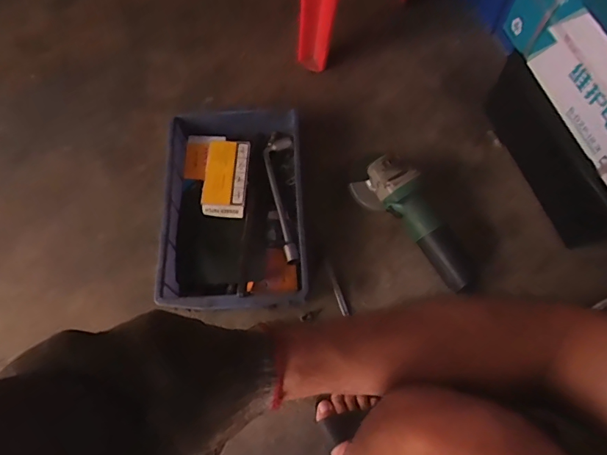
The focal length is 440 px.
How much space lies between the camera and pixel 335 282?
2.521 ft

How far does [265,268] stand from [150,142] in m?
0.38

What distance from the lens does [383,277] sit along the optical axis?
798 mm

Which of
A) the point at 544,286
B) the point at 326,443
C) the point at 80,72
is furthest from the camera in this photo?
the point at 80,72

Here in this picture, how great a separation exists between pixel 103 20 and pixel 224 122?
530 millimetres

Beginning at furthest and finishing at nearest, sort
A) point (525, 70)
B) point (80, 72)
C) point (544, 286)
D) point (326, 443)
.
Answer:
point (80, 72)
point (544, 286)
point (525, 70)
point (326, 443)

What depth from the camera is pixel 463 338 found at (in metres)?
0.32

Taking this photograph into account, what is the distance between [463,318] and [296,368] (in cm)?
13.1

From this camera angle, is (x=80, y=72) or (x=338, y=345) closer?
(x=338, y=345)

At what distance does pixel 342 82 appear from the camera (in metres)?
1.07

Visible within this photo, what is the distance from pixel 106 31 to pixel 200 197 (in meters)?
0.61

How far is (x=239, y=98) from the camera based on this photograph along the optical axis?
0.95 m

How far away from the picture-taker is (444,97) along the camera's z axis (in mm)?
989

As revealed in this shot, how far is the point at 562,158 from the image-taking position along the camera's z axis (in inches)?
28.64

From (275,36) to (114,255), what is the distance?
595 millimetres

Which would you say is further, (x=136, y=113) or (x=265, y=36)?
(x=265, y=36)

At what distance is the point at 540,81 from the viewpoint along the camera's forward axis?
694 mm

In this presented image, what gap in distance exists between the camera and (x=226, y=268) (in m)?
0.73

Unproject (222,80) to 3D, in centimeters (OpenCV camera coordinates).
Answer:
(-18.4, -33.4, 100.3)

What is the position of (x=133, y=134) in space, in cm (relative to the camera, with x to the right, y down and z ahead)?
(-34.9, -19.1, 90.8)

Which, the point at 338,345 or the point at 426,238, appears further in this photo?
the point at 426,238

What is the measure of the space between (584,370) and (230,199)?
0.59 m

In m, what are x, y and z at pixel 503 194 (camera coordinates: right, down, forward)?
(0.379, -0.062, 0.841)
